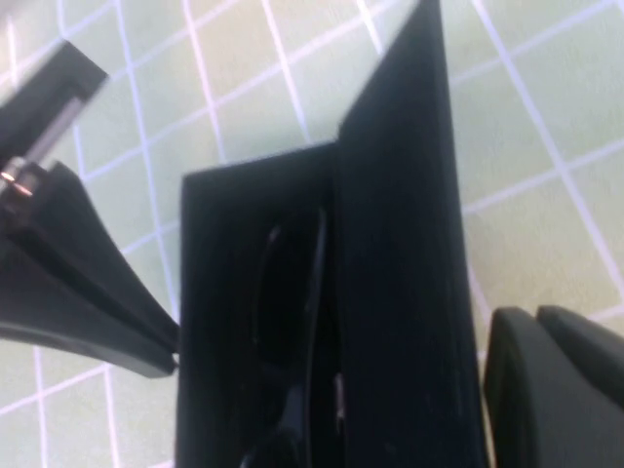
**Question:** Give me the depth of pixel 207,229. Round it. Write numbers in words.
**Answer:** Twenty-two centimetres.

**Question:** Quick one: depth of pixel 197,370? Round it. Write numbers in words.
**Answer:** Twenty centimetres.

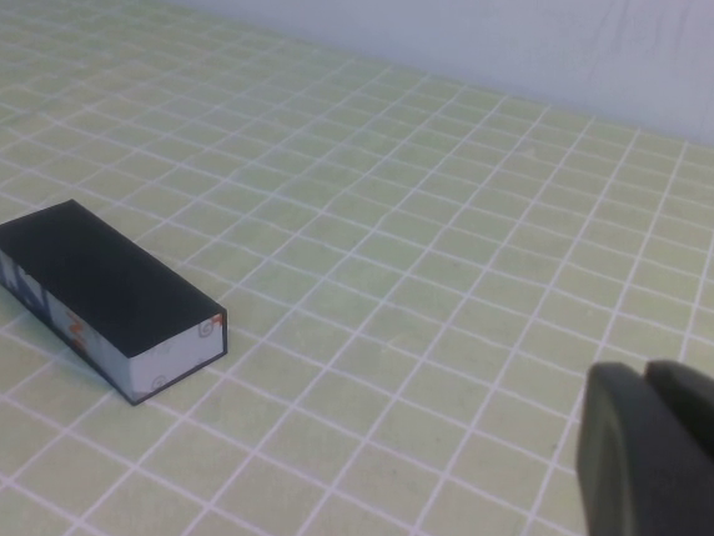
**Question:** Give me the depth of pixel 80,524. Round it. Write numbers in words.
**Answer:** Thirty-seven centimetres.

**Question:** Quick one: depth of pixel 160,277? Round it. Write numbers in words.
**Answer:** Forty-six centimetres.

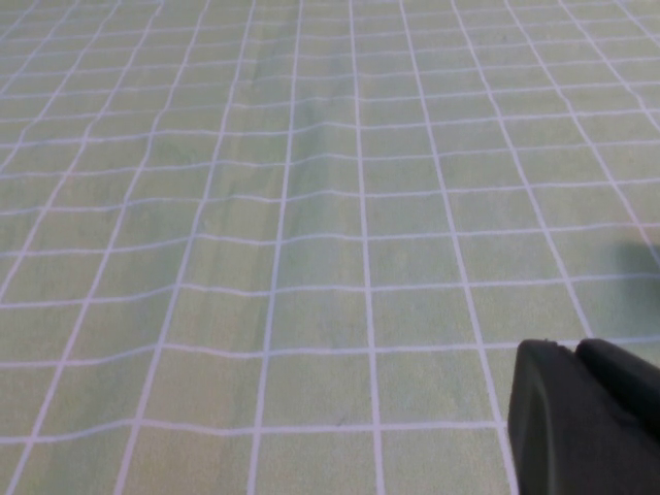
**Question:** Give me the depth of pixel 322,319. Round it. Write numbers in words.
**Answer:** Thirty centimetres.

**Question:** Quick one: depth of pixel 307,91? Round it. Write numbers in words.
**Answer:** Forty-eight centimetres.

